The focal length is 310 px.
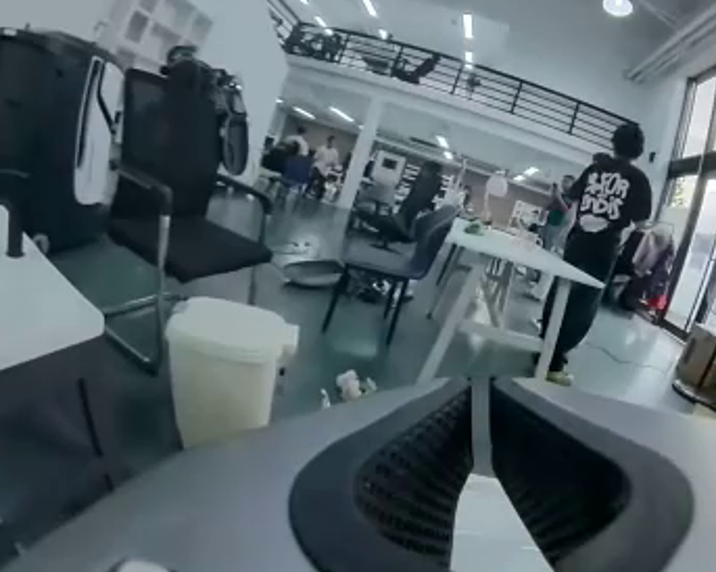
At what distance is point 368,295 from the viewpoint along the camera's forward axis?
7.384 feet

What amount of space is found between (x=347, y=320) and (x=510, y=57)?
5.798m

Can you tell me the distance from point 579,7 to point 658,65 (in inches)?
71.98

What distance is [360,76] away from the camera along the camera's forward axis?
17.268 ft

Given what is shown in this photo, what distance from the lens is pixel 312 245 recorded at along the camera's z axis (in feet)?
10.238

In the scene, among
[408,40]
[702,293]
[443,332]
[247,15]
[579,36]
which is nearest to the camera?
[443,332]

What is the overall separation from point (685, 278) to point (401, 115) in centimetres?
558.3

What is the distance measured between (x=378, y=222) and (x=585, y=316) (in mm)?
1994

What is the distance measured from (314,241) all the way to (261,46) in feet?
8.805

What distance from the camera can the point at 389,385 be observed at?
4.624 ft

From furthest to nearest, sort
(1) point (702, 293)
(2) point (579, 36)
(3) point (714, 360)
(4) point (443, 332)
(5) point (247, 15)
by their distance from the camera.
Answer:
1. (2) point (579, 36)
2. (5) point (247, 15)
3. (1) point (702, 293)
4. (3) point (714, 360)
5. (4) point (443, 332)

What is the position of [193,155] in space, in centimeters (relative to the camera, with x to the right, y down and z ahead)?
(-73.0, -51.1, 131.0)

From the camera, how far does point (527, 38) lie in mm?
4061

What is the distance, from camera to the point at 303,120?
247.53 inches

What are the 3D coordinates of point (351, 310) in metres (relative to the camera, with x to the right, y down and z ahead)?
(-0.040, 0.148, 2.037)

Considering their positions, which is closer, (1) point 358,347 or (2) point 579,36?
(1) point 358,347

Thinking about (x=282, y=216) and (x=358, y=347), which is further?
(x=282, y=216)

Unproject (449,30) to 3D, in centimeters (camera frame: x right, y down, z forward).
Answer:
(138.8, -485.2, 464.8)

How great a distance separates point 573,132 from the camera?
14.289ft

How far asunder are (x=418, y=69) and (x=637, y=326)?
226.33 inches

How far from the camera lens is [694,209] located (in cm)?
244.8

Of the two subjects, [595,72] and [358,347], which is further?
[595,72]

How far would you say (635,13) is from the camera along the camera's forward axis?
2.613 m
